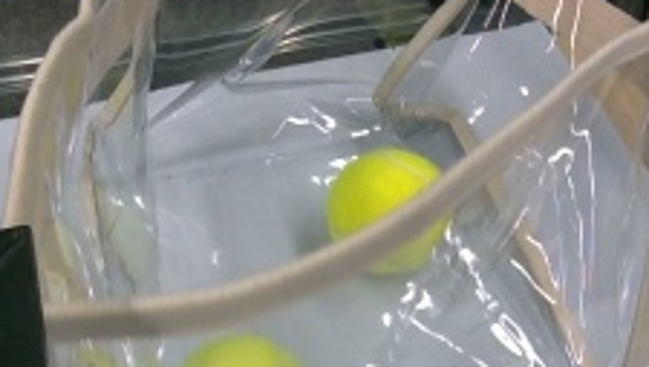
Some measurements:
> Please compute the straight-line distance between pixel (246, 212) and the bag at (261, 290).
Roughly 25.8 centimeters in a straight line.
> Please compute the straight-line distance between pixel (333, 102) and pixel (408, 336).
Roughly 16.0 centimeters in a straight line.
> Please compute the straight-line distance between pixel (295, 322) and pixel (50, 154).
Roughly 22.7 centimeters in a straight line.
> Please compute the straight-line distance between pixel (644, 310) and pixel (295, 290).
Roughly 20.8 centimeters in a straight line.
> what is distance of pixel (644, 310) to the camera
Its depth is about 26.9 centimeters.
> distance camera pixel (333, 102)
Depth: 41.4 centimeters.
